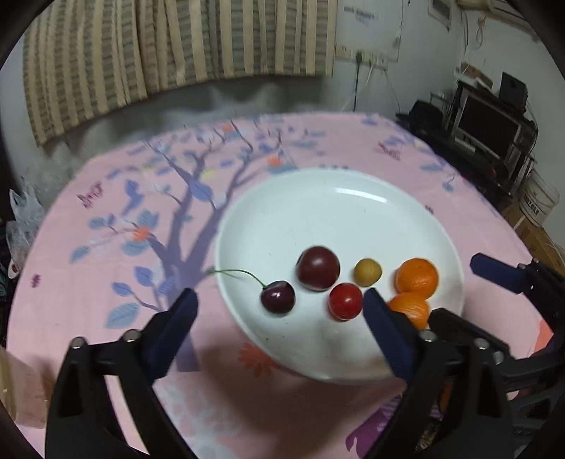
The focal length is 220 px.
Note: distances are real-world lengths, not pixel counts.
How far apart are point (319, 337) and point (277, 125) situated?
45.7 centimetres

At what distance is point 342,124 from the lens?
19.31 inches

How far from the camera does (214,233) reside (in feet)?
0.784

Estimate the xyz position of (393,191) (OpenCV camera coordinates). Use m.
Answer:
(0.153, -0.055, 0.261)

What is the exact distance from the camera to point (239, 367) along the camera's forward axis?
0.470ft

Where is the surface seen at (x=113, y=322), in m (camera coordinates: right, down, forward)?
(-0.165, 0.089, 0.154)

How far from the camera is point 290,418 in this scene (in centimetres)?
11.5

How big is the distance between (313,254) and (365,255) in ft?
0.271

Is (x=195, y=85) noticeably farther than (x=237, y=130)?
Yes

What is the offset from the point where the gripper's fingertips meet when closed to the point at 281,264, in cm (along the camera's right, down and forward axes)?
(0.3, -0.4, 8.0)

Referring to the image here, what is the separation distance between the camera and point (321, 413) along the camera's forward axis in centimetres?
11.7

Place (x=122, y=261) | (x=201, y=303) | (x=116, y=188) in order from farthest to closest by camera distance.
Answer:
(x=116, y=188) > (x=122, y=261) > (x=201, y=303)

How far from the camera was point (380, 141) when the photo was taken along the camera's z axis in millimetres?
444

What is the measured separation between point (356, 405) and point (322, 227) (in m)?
0.188

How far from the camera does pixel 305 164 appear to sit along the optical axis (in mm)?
345

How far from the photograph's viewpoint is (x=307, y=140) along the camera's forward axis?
16.46 inches

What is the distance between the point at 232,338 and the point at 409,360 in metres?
0.137

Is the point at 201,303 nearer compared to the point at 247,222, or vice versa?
the point at 201,303

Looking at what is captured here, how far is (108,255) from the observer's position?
209 mm

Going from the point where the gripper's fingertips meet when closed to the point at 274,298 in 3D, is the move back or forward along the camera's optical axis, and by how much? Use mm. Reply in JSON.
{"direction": "forward", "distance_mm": 24}

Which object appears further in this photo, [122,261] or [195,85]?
[195,85]

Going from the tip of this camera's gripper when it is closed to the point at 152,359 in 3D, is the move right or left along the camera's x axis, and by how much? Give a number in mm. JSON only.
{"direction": "left", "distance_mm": 45}

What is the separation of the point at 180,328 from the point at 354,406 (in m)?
0.141

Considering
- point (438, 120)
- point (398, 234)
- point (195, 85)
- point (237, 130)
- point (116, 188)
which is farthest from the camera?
point (438, 120)

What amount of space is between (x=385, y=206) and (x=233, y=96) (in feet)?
2.788

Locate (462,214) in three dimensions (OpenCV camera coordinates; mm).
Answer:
(308, -30, 268)

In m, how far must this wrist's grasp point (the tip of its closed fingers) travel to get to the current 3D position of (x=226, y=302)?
0.046
